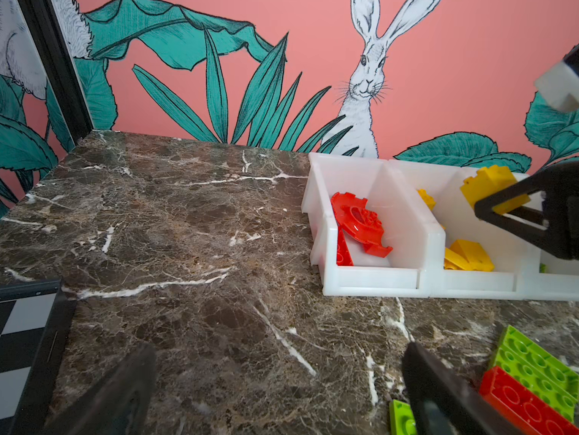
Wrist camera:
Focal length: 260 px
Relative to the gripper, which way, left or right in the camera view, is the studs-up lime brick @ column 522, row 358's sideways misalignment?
right
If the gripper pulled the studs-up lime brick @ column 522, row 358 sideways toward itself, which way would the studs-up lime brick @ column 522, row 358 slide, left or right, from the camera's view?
left
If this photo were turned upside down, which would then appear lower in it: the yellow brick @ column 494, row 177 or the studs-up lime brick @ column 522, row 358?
the yellow brick
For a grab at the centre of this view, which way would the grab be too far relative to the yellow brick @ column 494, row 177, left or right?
left
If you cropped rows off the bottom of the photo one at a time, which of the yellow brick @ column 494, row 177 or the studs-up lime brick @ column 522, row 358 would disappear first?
the studs-up lime brick
